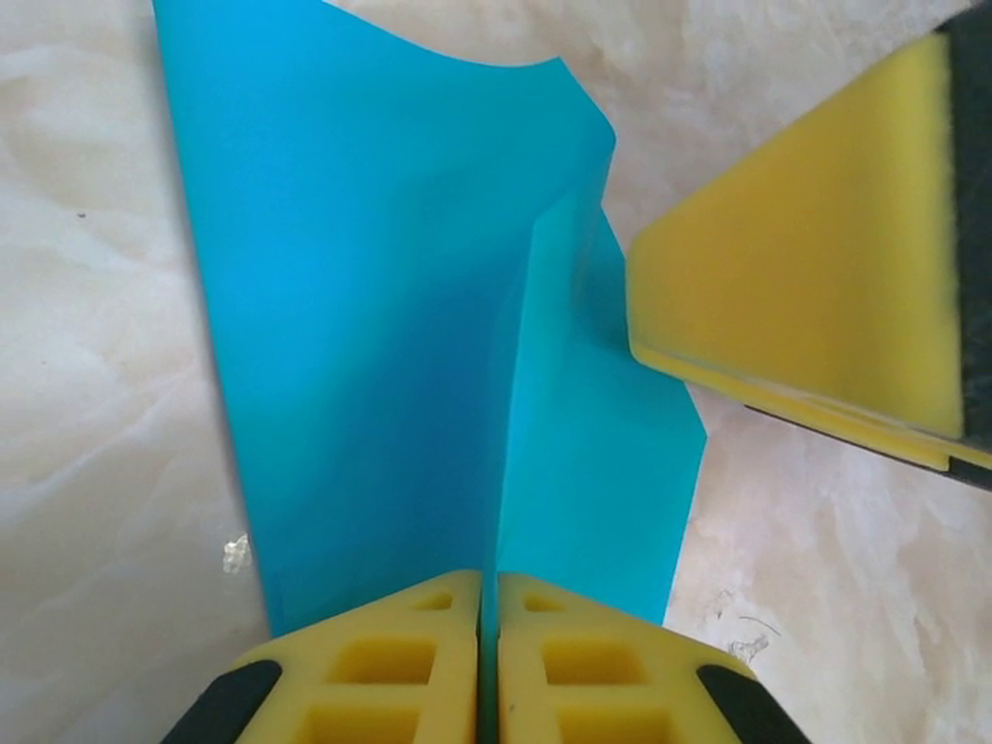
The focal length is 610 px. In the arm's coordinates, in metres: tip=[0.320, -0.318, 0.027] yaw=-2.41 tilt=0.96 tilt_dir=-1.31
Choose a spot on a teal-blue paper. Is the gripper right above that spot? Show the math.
Teal-blue paper: pixel (442, 406)
Spot straight below the gripper: (453, 600)
Gap right in the image ≈ -0.004 m
Gap up in the image ≈ 0.033 m
Image right, in the arm's axes = (cos(yaw), sin(yaw)) = (cos(-2.41), sin(-2.41)) = (-0.744, -0.668)
Image up, in the arm's axes = (-sin(yaw), cos(yaw)) = (0.668, -0.744)
Move = gap right * image right + gap up * image up = -0.004 * (-0.744, -0.668) + 0.033 * (0.668, -0.744) = (0.025, -0.022) m
New position = tip + move = (0.320, -0.318) + (0.025, -0.022) = (0.345, -0.340) m
Distance to move = sqrt(0.025^2 + (-0.022)^2) = 0.033 m
Lined up (within 0.02 m)? 0.033 >= 0.02, so no
